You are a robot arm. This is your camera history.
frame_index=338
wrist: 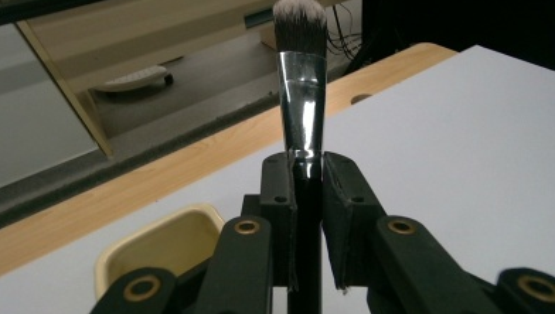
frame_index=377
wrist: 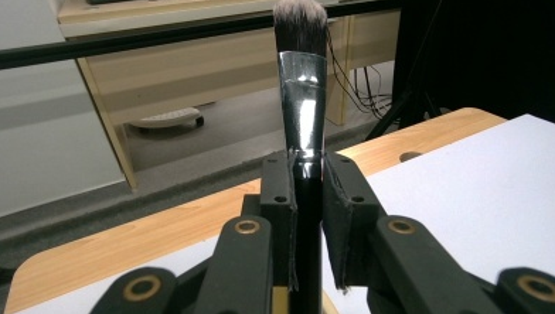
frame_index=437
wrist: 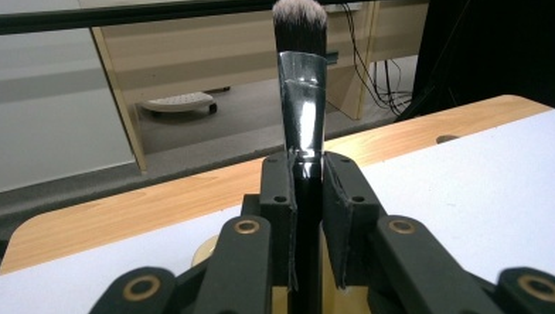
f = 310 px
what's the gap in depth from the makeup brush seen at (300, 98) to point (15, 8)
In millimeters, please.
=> 774 mm
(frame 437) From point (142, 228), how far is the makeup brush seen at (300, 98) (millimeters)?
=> 276 mm
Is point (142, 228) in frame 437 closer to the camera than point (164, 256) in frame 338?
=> no
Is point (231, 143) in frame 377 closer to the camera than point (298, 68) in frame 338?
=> no
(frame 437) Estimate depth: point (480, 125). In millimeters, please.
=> 485 mm
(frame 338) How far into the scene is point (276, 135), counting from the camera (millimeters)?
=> 454 mm
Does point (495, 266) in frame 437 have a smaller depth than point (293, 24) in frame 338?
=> no
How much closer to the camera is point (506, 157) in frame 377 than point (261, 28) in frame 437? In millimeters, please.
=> 812 mm
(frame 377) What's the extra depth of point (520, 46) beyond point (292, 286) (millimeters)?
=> 942 mm
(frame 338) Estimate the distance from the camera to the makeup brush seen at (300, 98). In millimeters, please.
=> 96 mm
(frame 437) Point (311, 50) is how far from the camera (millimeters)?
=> 97 mm
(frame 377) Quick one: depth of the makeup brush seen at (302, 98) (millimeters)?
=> 95 mm
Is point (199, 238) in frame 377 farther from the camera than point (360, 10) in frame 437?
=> no
